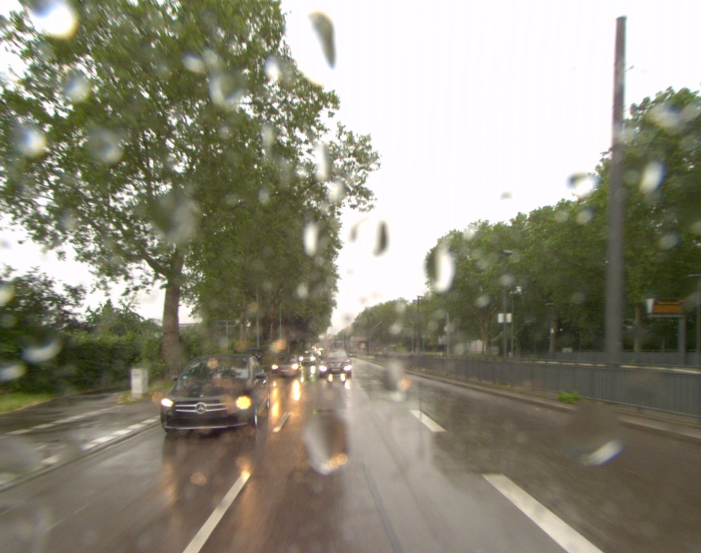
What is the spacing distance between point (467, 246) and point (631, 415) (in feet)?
231

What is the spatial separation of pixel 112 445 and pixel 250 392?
8.77 feet

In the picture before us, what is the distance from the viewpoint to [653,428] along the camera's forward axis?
760cm

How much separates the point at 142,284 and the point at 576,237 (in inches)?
1529

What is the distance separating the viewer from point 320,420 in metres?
10.4

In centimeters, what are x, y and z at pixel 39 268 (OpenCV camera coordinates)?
(-1223, -24, 1757)

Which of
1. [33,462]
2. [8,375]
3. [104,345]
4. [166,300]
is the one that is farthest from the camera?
[104,345]

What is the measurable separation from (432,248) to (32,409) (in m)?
72.2

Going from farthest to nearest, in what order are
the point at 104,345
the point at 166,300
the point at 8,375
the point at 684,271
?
1. the point at 684,271
2. the point at 104,345
3. the point at 166,300
4. the point at 8,375

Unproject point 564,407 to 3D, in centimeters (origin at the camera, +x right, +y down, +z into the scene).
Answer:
(501, 311, 1032)

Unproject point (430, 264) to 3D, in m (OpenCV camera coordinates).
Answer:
(12.59, -1.55, 73.47)

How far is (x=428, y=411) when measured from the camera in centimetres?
1078

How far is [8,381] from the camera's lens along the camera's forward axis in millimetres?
15751

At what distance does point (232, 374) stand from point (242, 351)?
24287 millimetres

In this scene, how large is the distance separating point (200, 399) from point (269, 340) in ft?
134

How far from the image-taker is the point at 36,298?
17592 mm

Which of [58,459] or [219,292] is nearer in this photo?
[58,459]

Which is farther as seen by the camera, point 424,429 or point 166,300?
point 166,300

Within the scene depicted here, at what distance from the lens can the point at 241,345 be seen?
3426 centimetres

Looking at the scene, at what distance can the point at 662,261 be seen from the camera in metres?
32.6

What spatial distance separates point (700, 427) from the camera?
287 inches

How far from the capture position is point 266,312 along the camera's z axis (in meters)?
49.4

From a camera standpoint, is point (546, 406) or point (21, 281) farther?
point (21, 281)
